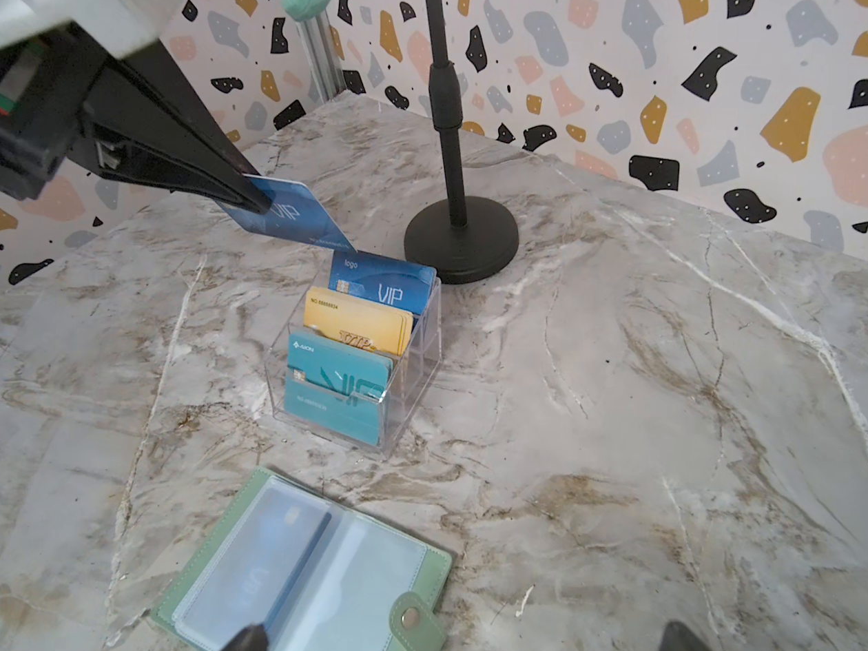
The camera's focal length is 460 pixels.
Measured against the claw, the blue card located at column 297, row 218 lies left.
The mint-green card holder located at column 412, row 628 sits 15.9 centimeters from the gripper's fingertips.
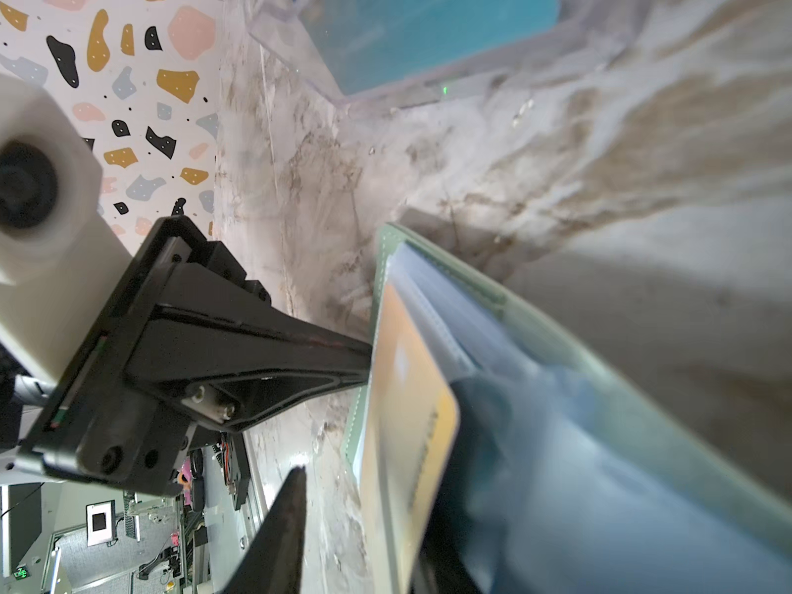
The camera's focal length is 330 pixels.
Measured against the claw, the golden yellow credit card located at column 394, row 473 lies right.
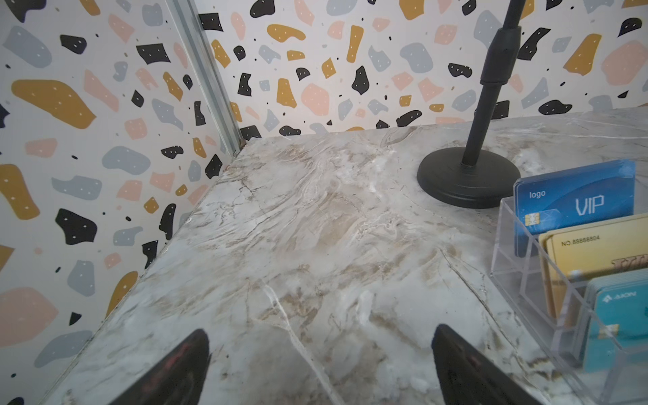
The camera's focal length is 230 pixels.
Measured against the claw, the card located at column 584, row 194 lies right.
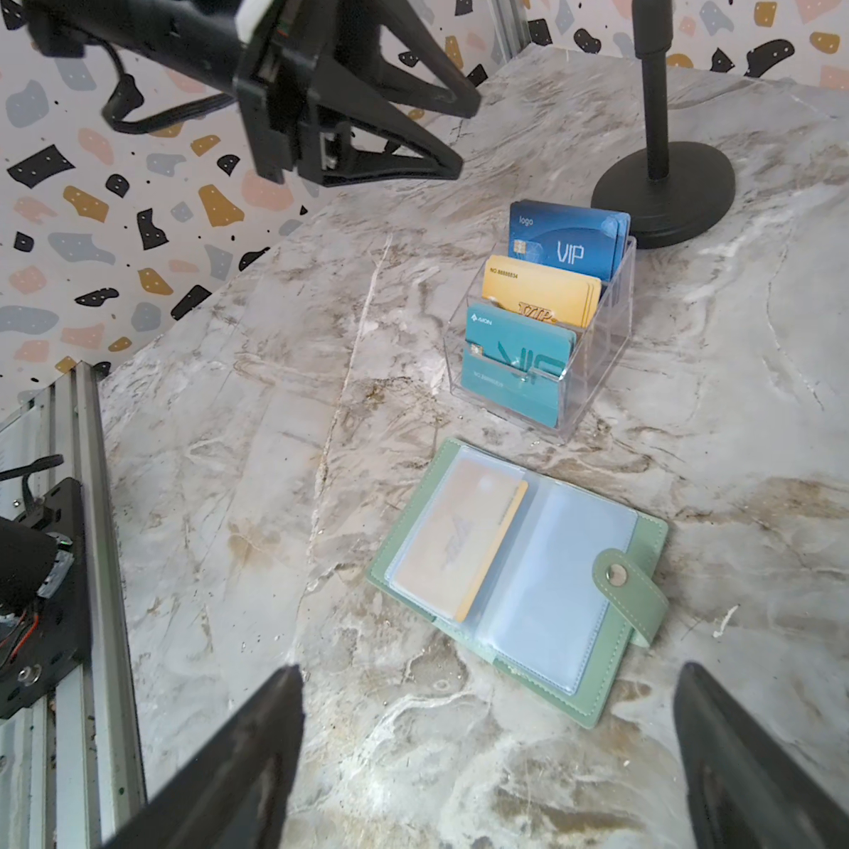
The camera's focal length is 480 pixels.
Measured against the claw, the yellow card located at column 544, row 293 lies right.
